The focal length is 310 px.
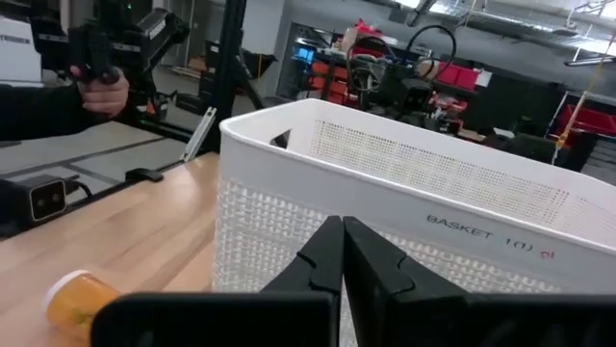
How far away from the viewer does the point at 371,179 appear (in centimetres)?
14.5

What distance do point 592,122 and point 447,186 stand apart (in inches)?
153.27

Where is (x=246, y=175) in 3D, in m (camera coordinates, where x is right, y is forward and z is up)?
(-0.032, 0.160, 0.000)

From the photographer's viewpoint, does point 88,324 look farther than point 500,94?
No

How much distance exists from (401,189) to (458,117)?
200.1cm

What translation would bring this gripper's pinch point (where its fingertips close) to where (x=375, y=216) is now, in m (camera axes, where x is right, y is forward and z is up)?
(0.022, 0.044, -0.001)

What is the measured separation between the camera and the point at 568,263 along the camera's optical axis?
139mm

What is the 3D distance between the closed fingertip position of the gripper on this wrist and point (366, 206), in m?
0.046

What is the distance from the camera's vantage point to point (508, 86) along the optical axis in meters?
3.313

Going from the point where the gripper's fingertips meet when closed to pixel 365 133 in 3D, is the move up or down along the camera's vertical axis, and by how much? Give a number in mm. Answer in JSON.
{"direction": "up", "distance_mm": 73}

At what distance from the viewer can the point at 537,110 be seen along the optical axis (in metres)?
3.301

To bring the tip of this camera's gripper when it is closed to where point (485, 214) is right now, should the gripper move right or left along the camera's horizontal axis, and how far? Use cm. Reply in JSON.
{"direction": "right", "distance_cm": 6.9}

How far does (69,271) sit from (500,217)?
0.386m

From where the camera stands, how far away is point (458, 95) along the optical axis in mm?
1868

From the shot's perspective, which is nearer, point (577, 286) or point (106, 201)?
point (577, 286)

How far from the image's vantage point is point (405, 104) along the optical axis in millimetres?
523

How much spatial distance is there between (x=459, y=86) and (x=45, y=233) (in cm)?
201.9

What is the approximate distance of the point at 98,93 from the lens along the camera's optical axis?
0.561m

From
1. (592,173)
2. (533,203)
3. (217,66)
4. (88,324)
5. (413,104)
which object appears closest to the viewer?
(88,324)

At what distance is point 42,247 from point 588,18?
4476 mm

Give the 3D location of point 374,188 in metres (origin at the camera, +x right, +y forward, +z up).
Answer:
(0.031, 0.147, -0.006)

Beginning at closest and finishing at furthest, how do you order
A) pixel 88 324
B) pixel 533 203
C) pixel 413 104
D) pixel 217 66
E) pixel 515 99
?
pixel 88 324, pixel 533 203, pixel 413 104, pixel 217 66, pixel 515 99

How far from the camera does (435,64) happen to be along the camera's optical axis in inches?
75.90

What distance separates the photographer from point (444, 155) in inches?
15.37

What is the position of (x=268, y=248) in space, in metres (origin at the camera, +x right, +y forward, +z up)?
(-0.023, 0.176, -0.041)

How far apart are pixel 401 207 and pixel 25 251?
394 mm
